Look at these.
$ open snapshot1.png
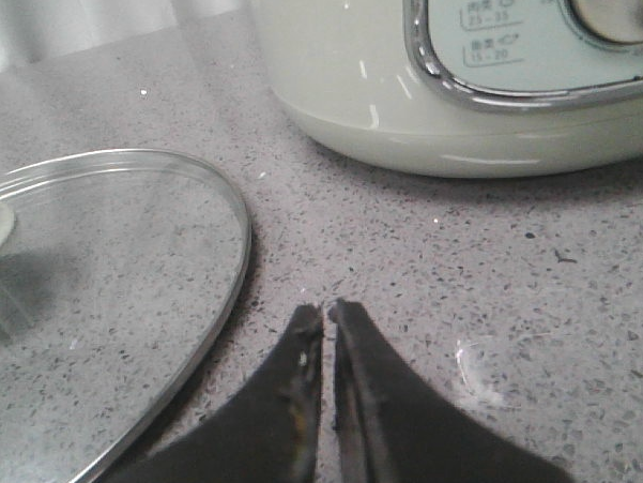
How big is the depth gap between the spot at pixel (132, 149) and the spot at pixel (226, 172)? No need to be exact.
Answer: 2 in
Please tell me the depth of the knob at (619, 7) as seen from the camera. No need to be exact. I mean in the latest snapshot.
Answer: 6 in
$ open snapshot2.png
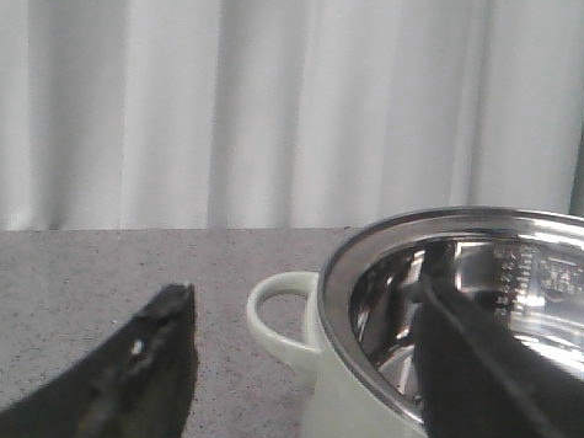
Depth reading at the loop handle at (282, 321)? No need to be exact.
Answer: 21 in
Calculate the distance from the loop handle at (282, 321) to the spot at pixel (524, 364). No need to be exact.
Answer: 18 in
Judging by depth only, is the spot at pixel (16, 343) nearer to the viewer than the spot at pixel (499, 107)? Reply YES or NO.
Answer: YES
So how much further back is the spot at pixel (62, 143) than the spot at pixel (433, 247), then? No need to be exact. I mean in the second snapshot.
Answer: 10 in
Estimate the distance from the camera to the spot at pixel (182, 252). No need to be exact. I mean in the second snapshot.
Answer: 25 in
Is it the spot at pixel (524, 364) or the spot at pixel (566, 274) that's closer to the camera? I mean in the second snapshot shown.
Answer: the spot at pixel (524, 364)
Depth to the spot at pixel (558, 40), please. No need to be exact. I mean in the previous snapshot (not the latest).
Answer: 6 in
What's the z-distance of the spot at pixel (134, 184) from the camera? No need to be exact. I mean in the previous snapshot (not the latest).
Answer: 12 in
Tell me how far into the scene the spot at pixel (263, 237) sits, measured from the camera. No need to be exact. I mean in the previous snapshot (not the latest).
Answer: 9 in
